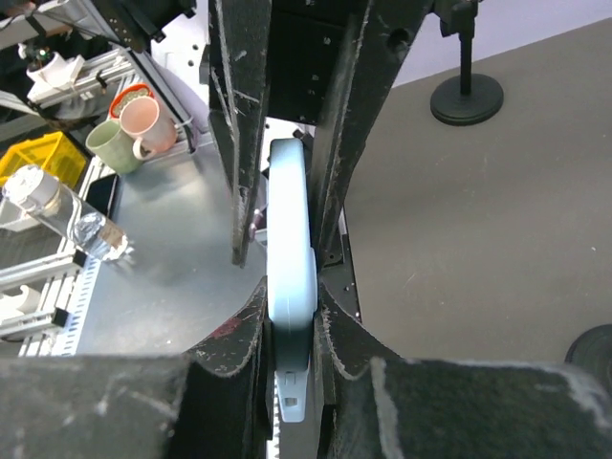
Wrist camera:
Is the distance from the camera to the spot at (111, 214) smaller than the distance from the camera to the spot at (454, 213)? Write 1 for yes and 0 for no. 0
Give me the depth of the spot at (197, 136). (in cm) Roughly is fine. Just the number. 80
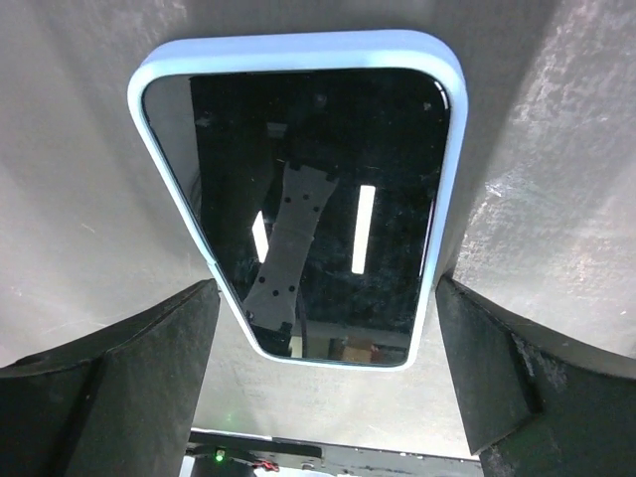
Is the distance from the camera to the spot at (576, 323) smaller than the distance from the camera to the spot at (111, 110)? Write 1 for yes and 0 for no. 0
Give me the depth of the spot at (395, 73). (in cm) Roughly is fine. Just the number. 8
